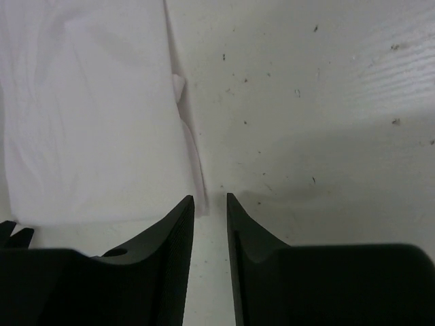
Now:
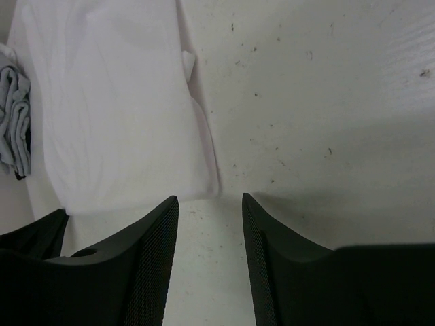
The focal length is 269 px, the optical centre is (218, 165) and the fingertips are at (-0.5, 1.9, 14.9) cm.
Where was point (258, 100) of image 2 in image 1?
[247, 127]
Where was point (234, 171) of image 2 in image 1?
[221, 190]
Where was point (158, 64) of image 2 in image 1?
[146, 83]
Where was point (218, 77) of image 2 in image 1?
[208, 102]
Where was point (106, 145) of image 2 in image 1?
[83, 156]
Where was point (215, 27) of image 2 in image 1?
[206, 54]
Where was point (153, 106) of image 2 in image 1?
[138, 123]
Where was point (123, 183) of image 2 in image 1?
[102, 196]
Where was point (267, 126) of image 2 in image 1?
[255, 152]
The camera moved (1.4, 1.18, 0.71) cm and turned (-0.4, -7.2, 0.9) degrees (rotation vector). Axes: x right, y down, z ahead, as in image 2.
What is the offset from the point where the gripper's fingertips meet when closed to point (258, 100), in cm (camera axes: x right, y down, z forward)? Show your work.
Match in image 1: (247, 127)
Lens distortion: small
Corrected for the turn = (247, 127) rotated by (0.4, 7.2, -0.9) degrees = (281, 124)
Shift in y = 124 - 100 = 24 px
Pixels from centre = 124 - 165 = -41 px
Depth = (focal length × move down - pixels from centre × move ahead) / shift = (269 × 1.18 - (-41) × 0.71) / 24 = (317.42 - (-29.11)) / 24 = 346.53 / 24 = 14.4 cm
Right of the camera = (x - centre x) × depth / focal length = (258 - 218) × 14.4 / 269 = 2.1 cm
Down from the camera = (y - centre y) × depth / focal length = (100 - 165) × 14.4 / 269 = -3.5 cm
From the fingertips = (right, down, depth) - fingertips = (2.1, -3.5, 14.4) - (-0.5, 1.9, 14.9) = (2.6, -5.4, -0.5) cm
Would closing now pinch that exact spot? no
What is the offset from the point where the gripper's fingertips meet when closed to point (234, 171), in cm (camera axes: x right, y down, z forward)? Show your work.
Match in image 1: (221, 190)
Lens distortion: small
Corrected for the turn = (221, 190) rotated by (0.4, 7.2, -0.9) degrees = (255, 188)
Shift in x = 255 - 234 = 21 px
Pixels from centre = 255 - 218 = 37 px
Depth = (focal length × move right - pixels from centre × move ahead) / shift = (269 × 1.4 - 37 × 0.71) / 21 = (376.6 - 26.27) / 21 = 350.33 / 21 = 16.7 cm
Right of the camera = (x - centre x) × depth / focal length = (234 - 218) × 16.7 / 269 = 1.0 cm
Down from the camera = (y - centre y) × depth / focal length = (171 - 165) × 16.7 / 269 = 0.4 cm
From the fingertips = (right, down, depth) - fingertips = (1.0, 0.4, 16.7) - (-0.5, 1.9, 14.9) = (1.5, -1.5, 1.8) cm
Would closing now pinch that exact spot? no
